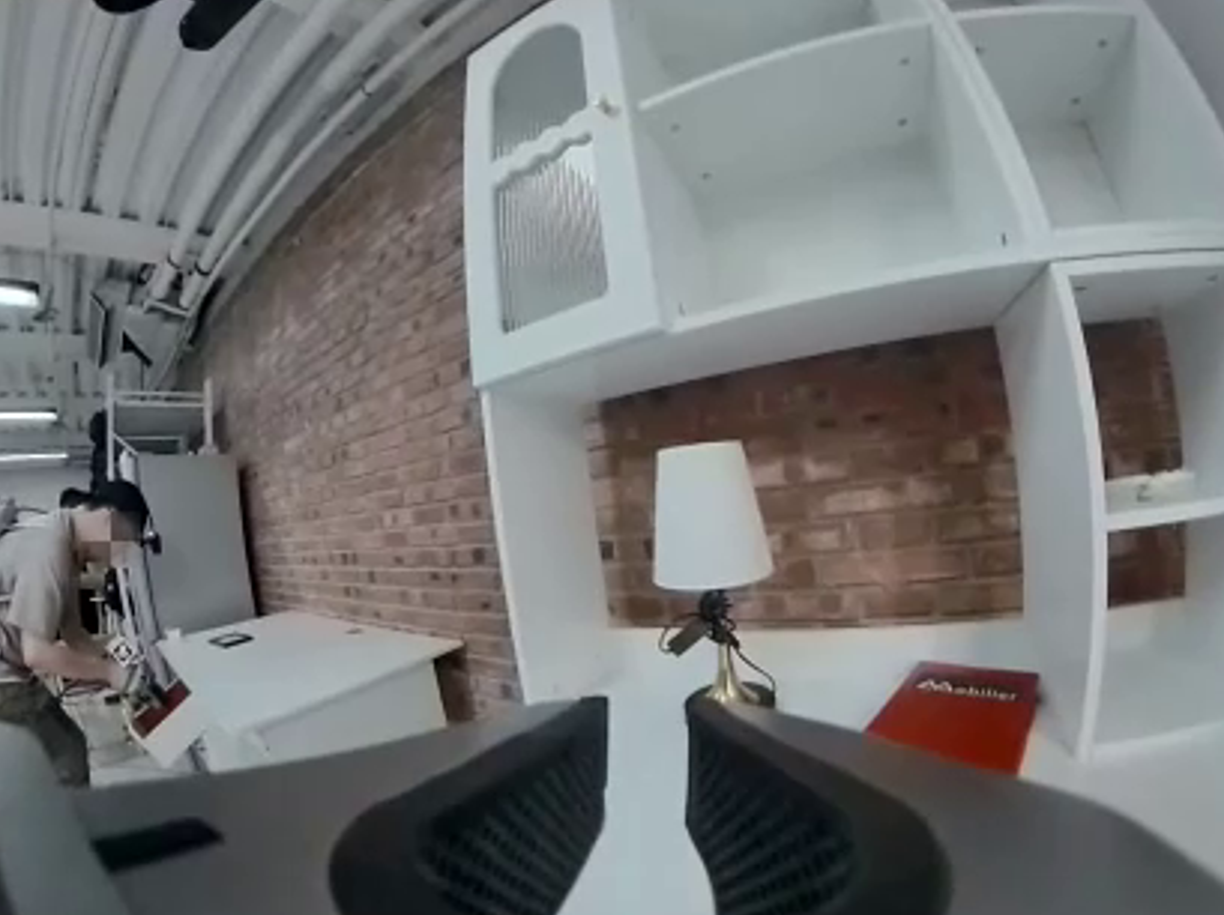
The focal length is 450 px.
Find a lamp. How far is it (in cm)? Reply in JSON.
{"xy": [710, 536], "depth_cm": 52.8}
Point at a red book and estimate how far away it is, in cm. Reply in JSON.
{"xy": [956, 713], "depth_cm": 43.0}
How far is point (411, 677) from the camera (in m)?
0.997
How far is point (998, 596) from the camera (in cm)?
60.4
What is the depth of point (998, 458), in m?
0.602
